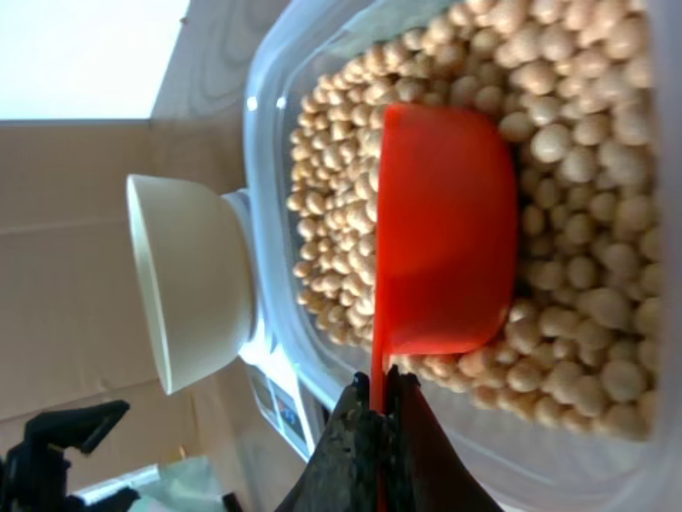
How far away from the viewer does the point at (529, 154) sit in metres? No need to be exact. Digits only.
0.09
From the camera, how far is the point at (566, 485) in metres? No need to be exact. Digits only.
0.08
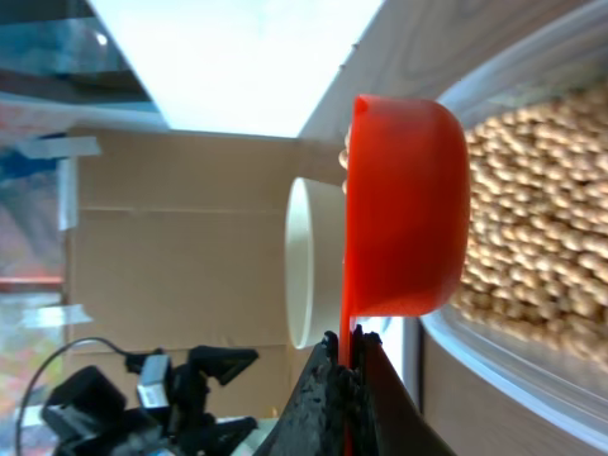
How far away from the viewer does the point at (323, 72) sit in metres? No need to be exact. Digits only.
0.70
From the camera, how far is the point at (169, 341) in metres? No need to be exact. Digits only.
1.16
